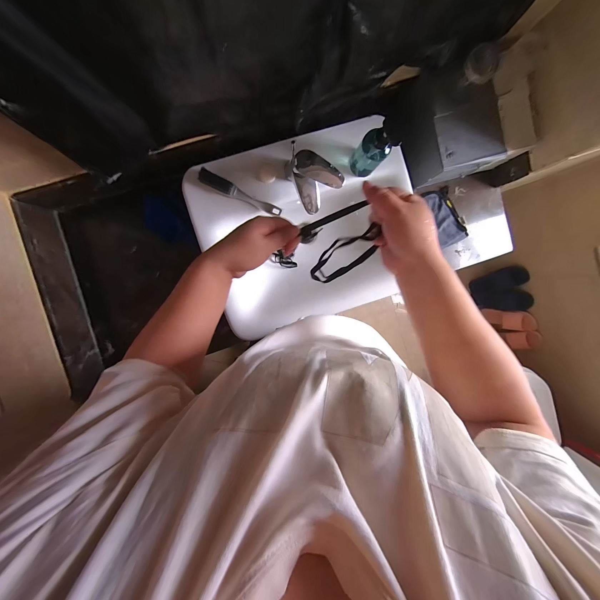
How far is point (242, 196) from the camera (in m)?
0.578
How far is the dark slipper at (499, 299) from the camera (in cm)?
144.2
